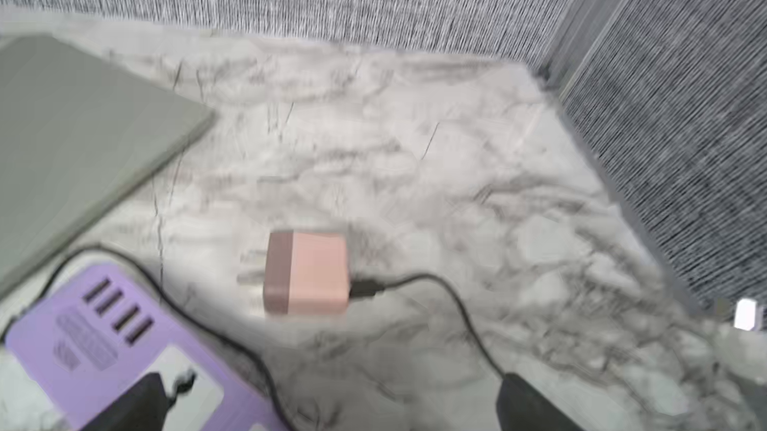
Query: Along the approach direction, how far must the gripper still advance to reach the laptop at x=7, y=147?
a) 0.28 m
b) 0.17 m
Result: b) 0.17 m
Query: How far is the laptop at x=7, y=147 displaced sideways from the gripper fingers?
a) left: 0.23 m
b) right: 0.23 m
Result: a) left: 0.23 m
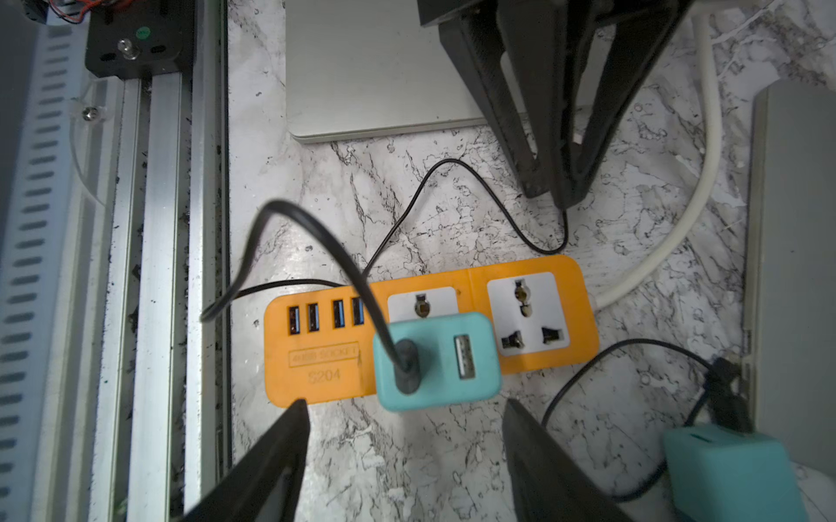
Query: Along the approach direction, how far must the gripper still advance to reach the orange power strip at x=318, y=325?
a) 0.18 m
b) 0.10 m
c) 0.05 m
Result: c) 0.05 m
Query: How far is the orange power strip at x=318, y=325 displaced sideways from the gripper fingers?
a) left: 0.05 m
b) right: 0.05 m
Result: a) left: 0.05 m
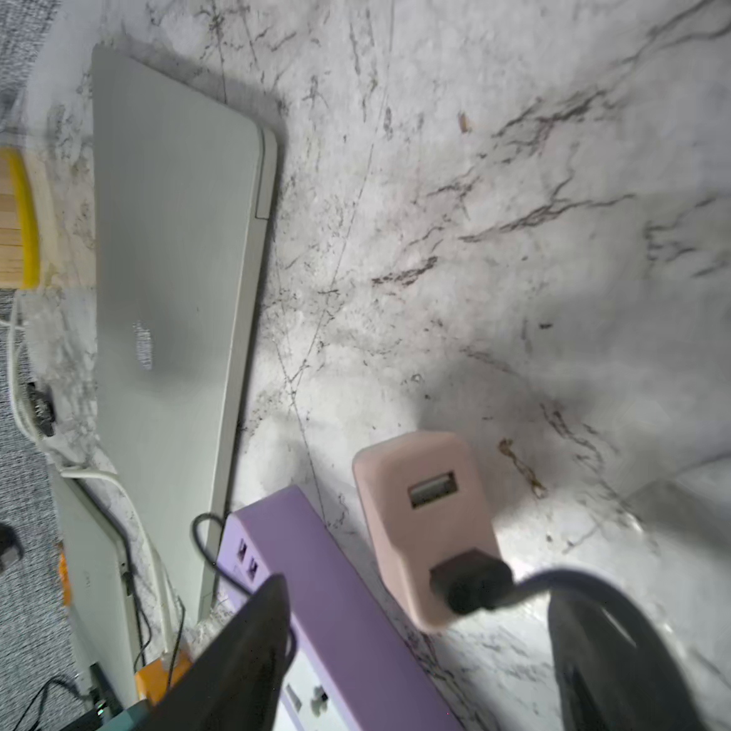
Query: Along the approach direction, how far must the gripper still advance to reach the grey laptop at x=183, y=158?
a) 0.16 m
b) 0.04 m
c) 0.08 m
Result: a) 0.16 m
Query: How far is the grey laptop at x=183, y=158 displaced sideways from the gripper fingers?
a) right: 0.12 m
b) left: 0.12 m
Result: b) left: 0.12 m
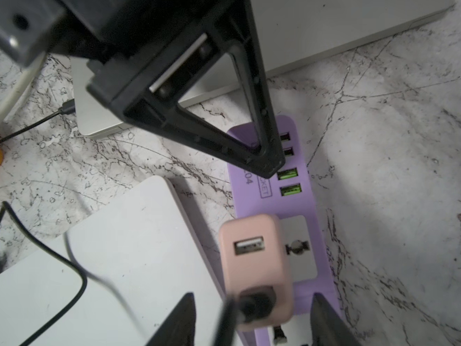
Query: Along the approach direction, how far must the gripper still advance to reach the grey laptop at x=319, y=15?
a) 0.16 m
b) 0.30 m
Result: a) 0.16 m
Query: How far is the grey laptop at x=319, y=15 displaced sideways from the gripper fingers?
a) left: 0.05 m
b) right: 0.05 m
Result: b) right: 0.05 m
